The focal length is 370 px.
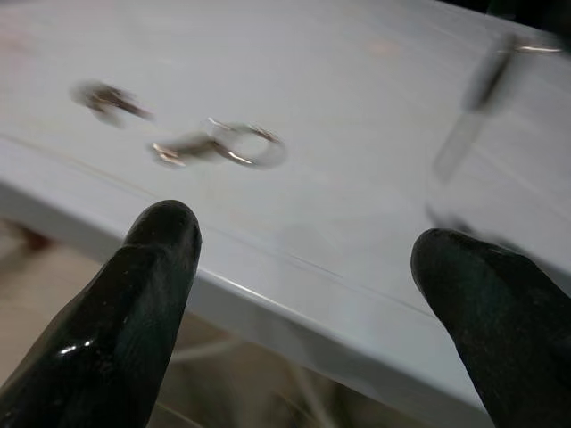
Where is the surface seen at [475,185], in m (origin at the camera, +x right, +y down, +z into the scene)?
(0.133, -0.022, 0.255)

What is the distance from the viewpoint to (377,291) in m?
0.182

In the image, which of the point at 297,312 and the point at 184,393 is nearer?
the point at 297,312

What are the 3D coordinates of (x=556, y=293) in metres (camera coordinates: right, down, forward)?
(0.050, 0.014, 0.067)

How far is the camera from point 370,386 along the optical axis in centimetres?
17.3

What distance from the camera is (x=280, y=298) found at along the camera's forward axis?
0.565 feet

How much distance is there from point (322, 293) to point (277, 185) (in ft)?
0.261

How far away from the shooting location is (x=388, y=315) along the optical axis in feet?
0.567

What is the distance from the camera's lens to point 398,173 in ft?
0.827

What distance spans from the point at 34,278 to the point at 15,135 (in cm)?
81.8

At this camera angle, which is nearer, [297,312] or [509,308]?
[509,308]

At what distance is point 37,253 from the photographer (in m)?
0.928

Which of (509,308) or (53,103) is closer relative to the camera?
(509,308)

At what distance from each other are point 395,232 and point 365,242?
22 millimetres

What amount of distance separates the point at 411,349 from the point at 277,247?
8.0cm

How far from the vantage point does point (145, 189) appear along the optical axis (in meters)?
0.210

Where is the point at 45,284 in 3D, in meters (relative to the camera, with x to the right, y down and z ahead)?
(-0.588, 0.167, 0.876)

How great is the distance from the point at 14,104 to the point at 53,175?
0.087m

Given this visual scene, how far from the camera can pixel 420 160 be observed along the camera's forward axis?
0.266 meters

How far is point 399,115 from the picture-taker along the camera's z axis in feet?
1.027

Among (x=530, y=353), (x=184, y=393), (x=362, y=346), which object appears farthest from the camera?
(x=184, y=393)

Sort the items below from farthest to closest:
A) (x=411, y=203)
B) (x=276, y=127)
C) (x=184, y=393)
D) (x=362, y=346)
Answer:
(x=184, y=393), (x=276, y=127), (x=411, y=203), (x=362, y=346)

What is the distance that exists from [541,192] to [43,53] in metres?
0.414
